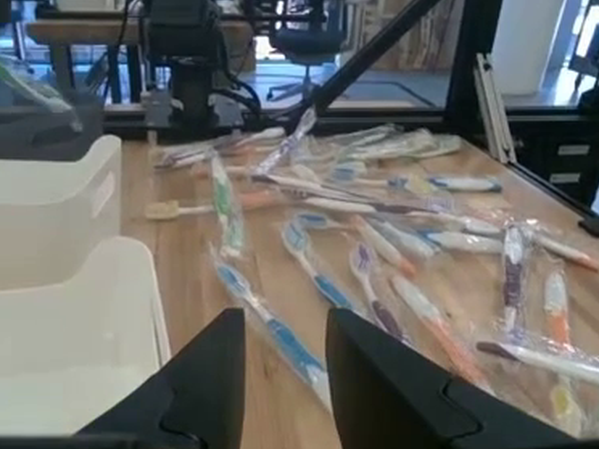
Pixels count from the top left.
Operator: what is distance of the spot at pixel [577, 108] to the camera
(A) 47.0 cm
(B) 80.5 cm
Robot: B
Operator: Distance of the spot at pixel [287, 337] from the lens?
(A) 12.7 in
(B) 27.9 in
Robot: A
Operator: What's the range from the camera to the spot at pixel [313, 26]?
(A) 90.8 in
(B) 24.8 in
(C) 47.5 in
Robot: A
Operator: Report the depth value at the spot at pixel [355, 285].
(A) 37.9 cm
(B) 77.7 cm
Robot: A
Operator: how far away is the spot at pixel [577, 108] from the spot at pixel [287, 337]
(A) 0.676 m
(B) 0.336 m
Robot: A
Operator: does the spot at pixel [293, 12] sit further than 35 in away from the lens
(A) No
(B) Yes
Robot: B
